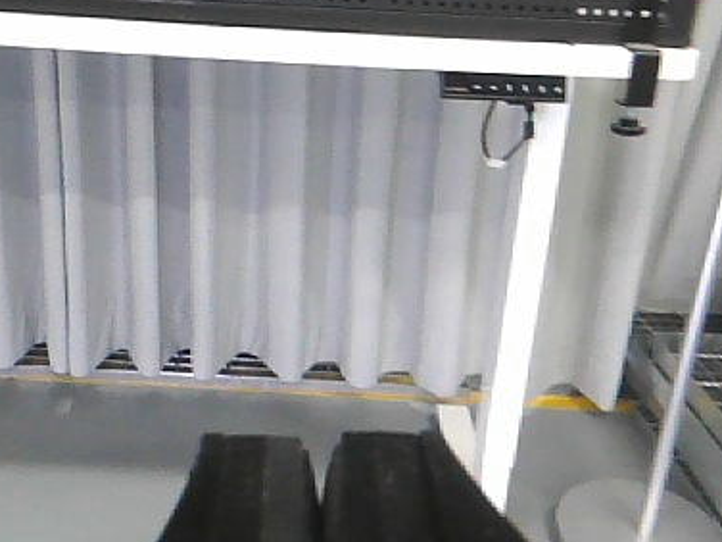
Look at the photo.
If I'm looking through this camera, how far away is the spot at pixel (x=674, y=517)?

Around 157.2 centimeters.

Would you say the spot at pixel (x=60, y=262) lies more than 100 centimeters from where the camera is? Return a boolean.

True

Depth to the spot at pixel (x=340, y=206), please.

Around 174.1 centimeters.

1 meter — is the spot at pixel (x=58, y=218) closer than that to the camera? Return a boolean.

False

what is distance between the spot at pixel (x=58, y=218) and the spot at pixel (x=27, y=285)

Around 16.9 centimeters.

